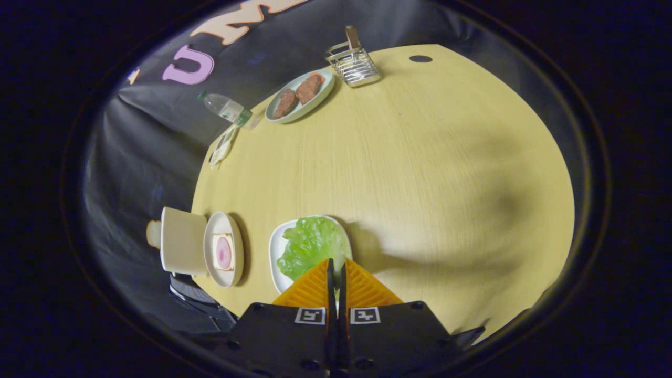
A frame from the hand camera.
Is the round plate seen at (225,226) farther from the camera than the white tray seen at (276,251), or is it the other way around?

the round plate

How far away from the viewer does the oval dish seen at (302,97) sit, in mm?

346 millimeters

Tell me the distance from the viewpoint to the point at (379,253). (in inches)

7 inches

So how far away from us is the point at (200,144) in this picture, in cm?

75 centimeters

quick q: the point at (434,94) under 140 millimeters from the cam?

no

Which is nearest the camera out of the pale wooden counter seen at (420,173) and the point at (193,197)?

the pale wooden counter seen at (420,173)

